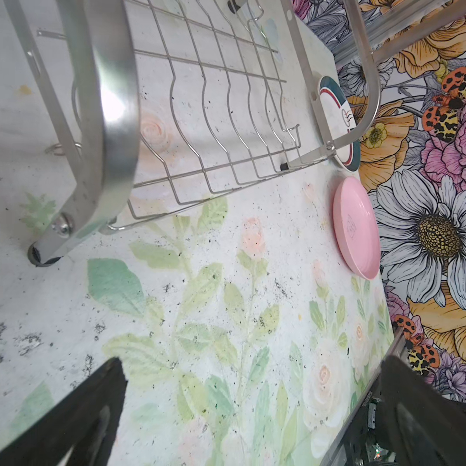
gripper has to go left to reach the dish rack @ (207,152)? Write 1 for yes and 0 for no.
1
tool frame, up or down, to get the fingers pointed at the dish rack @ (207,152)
up
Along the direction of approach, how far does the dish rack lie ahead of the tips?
22.5 cm
